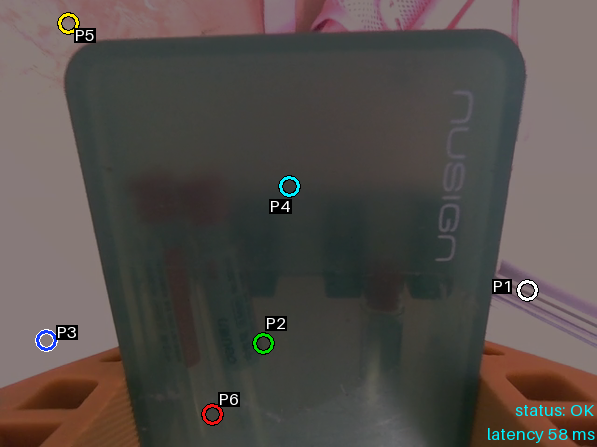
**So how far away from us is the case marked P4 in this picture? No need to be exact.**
6 cm

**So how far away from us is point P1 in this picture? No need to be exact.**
89 cm

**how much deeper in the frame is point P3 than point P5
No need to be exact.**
5 cm

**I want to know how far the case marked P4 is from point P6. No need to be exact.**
5 cm

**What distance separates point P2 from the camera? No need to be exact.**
7 cm

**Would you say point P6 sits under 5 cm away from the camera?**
Nope

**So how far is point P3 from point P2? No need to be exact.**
21 cm

